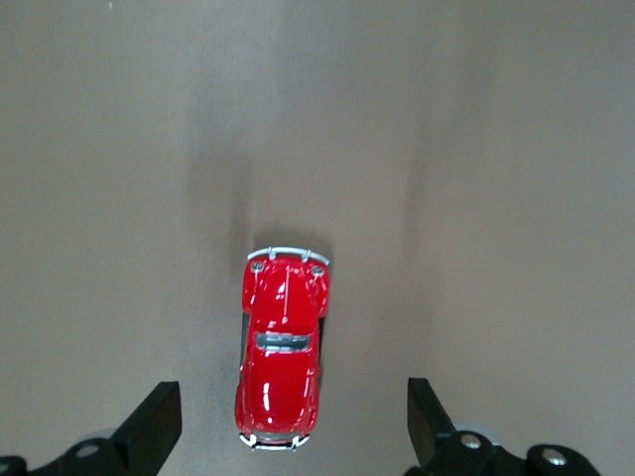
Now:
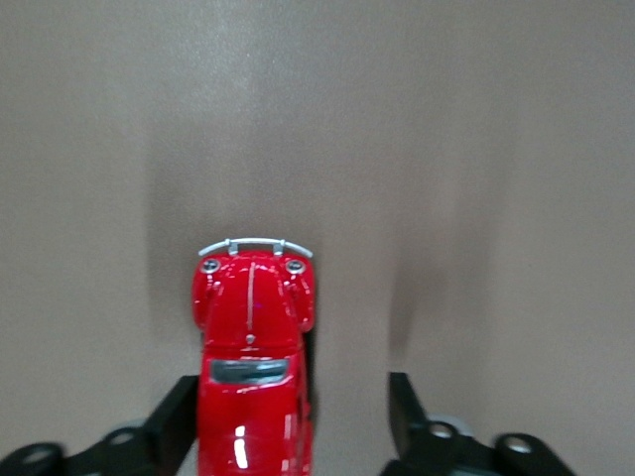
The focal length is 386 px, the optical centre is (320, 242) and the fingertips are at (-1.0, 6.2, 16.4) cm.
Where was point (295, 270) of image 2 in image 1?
[317, 273]
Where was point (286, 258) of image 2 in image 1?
[310, 263]
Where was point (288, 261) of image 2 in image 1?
[312, 266]
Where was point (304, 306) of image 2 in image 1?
[322, 299]
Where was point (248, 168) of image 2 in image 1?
[275, 179]
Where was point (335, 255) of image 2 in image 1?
[347, 255]
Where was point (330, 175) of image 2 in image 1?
[344, 187]
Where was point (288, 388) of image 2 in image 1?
[310, 356]
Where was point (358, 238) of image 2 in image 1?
[365, 241]
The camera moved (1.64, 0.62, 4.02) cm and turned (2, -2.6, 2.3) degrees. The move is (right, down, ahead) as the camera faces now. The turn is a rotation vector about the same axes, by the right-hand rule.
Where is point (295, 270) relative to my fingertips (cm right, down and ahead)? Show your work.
Same point in image 1: (317, 273)
Lens distortion: small
With the camera's turn undone = (317, 273) rotated by (-2, 2.6, -2.3) degrees = (336, 286)
Shift in x = 336 - 295 = 41 px
Pixels from centre = 336 - 320 = 16 px
Depth = (focal length · move right - pixels from centre · move ahead) / shift = (386 · 1.64 - 16 · 4.02) / 41 = (633.04 - 64.32) / 41 = 568.72 / 41 = 13.9 cm
Right of the camera = (x - centre x) · depth / focal length = (295 - 320) · 13.9 / 386 = -0.9 cm
Down from the camera = (y - centre y) · depth / focal length = (270 - 242) · 13.9 / 386 = 1.0 cm
Offset = (right, down, depth) - fingertips = (-0.9, 1.0, 13.9) - (-1.0, 6.2, 16.4) = (0.1, -5.2, -2.5) cm
Between the fingers? no
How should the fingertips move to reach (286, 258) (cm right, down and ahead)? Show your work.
Same point in image 1: (310, 263)
Lens distortion: small
With the camera's turn undone = (310, 263) rotated by (-2, 2.6, -2.3) degrees = (329, 277)
Shift in x = 329 - 286 = 43 px
Pixels from centre = 329 - 320 = 9 px
Depth = (focal length · move right - pixels from centre · move ahead) / shift = (386 · 1.64 - 9 · 4.02) / 43 = (633.04 - 36.18) / 43 = 596.86 / 43 = 13.9 cm
Right of the camera = (x - centre x) · depth / focal length = (286 - 320) · 13.9 / 386 = -1.2 cm
Down from the camera = (y - centre y) · depth / focal length = (258 - 242) · 13.9 / 386 = 0.6 cm
Offset = (right, down, depth) - fingertips = (-1.2, 0.6, 13.9) - (-1.0, 6.2, 16.4) = (-0.2, -5.6, -2.5) cm
Between the fingers? no
